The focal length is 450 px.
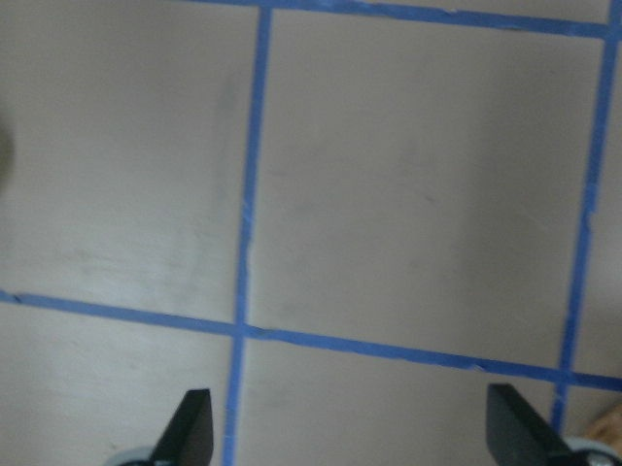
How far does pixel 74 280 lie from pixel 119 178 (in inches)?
3.38

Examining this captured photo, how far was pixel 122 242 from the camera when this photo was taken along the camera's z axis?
0.335m

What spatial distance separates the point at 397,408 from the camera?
327 mm

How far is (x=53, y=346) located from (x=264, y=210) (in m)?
0.197

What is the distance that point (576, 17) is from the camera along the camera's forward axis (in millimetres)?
293

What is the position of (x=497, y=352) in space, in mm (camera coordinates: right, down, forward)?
(129, 84, 317)

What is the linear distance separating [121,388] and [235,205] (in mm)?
168

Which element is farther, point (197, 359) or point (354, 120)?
point (197, 359)

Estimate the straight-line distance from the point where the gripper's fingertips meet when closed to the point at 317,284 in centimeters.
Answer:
16.6

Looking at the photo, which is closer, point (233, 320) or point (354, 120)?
point (354, 120)

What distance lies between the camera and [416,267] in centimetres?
31.7

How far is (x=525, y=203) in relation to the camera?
1.003ft

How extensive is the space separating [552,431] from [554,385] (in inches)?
9.30

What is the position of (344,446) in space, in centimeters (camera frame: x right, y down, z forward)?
(2.3, 15.8, 33.4)

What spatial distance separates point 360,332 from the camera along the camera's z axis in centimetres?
32.5

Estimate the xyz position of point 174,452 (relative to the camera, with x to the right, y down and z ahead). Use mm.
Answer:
(-34, 54, 111)

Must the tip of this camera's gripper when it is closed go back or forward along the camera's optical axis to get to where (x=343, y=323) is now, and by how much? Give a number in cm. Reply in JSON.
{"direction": "forward", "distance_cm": 16.5}

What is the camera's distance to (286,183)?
1.048ft

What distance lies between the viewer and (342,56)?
1.010 ft

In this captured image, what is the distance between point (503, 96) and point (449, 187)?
69 mm

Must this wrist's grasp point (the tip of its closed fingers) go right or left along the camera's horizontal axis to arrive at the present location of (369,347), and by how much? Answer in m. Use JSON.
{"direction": "right", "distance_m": 0.029}

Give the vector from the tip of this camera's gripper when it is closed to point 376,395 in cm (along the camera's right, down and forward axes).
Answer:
(3.4, 6.0, 16.8)

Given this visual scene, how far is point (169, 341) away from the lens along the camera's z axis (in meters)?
0.339

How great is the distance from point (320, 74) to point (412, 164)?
0.291ft

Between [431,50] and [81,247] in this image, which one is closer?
[431,50]
